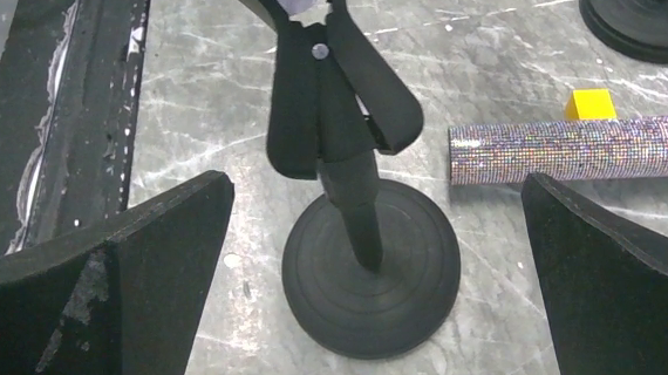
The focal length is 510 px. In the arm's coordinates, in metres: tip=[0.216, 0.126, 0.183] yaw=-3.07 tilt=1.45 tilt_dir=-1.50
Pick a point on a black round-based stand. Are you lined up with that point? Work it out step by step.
Black round-based stand: at (370, 284)
Spot straight below the gripper: (401, 320)
Error right in the image ≈ -0.019 m
Error up in the image ≈ 0.021 m
Image right, in the arm's axes = (cos(yaw), sin(yaw)) = (cos(-3.07), sin(-3.07)) = (-0.997, -0.072)
Image up, in the arm's axes = (-sin(yaw), cos(yaw)) = (0.072, -0.997)
Move = error right × image right + error up × image up = -0.019 × (-0.997, -0.072) + 0.021 × (0.072, -0.997) = (0.020, -0.020) m
New position = tip + move = (0.216, 0.126) + (0.020, -0.020) = (0.236, 0.106) m
Length of the move = √(0.020² + (-0.020)²) = 0.028 m
Lined up (within 0.02 m)? 0.028 ≥ 0.02, so no
